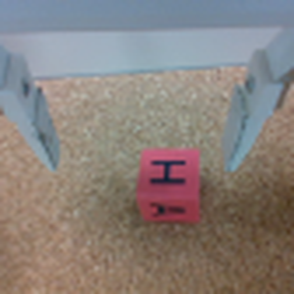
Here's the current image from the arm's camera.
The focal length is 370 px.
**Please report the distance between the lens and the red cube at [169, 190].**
Around 206mm

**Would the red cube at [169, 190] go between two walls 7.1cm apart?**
Yep

